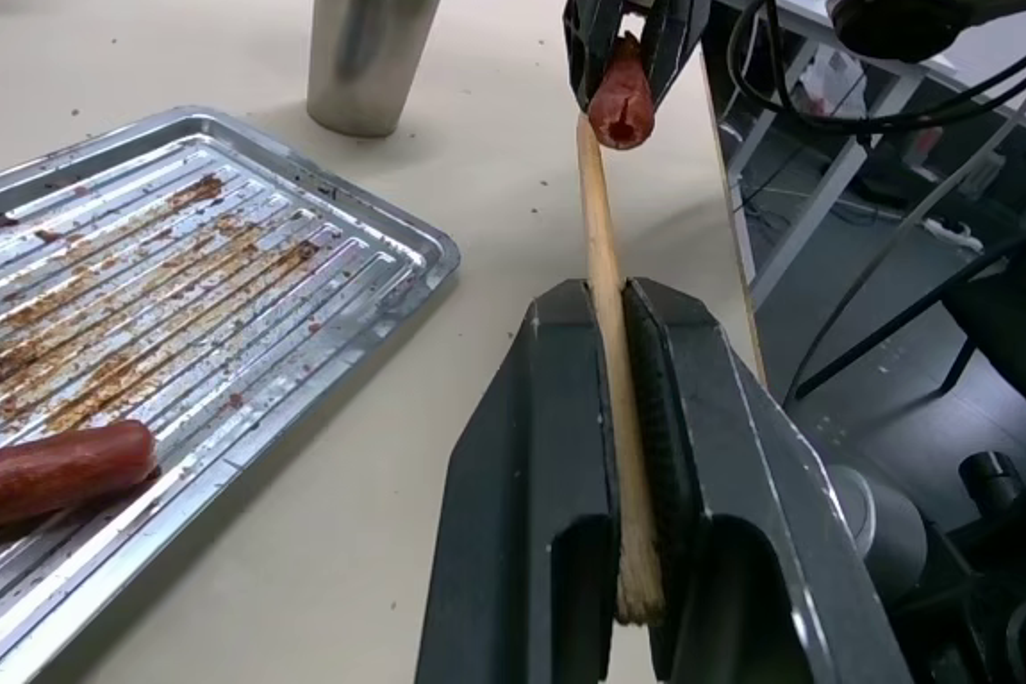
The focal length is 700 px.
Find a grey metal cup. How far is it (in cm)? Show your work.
Location: (377, 31)
Endpoints: (311, 30), (427, 36)
Apparent size = sqrt((427 - 311)**2 + (36 - 30)**2) = 116 px
True size ~ 5.5 cm
Depth = focal length * true size / apparent size = 700 * 5.5 / 116 = 33.2 cm
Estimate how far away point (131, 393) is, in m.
0.20
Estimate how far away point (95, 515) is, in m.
0.17
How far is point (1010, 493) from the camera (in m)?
0.60
